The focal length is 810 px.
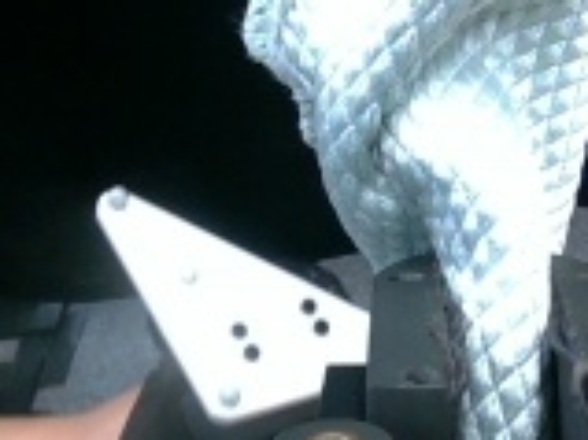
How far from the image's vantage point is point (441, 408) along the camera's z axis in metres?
0.073

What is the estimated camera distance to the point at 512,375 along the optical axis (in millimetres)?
83

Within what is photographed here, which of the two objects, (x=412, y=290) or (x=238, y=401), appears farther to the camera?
(x=238, y=401)

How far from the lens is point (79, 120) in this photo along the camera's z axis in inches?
48.49

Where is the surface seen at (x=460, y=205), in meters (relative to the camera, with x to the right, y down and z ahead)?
(0.019, -0.002, 0.089)

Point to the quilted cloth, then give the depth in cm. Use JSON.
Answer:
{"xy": [456, 75], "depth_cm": 9.2}

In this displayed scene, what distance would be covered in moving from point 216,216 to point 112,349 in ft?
1.365

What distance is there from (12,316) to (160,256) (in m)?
1.615

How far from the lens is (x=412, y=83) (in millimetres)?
93

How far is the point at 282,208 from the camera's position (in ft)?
4.268

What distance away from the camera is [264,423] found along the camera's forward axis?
20.0 centimetres

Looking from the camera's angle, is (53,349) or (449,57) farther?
(53,349)

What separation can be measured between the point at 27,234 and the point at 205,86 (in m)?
0.433

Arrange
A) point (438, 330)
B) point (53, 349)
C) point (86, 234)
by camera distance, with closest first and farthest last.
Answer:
point (438, 330), point (86, 234), point (53, 349)

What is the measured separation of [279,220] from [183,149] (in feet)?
0.616

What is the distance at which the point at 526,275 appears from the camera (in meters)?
0.086

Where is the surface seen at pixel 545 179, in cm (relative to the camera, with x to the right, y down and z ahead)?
(3.1, -0.5, 9.7)

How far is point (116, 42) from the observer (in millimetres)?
1144
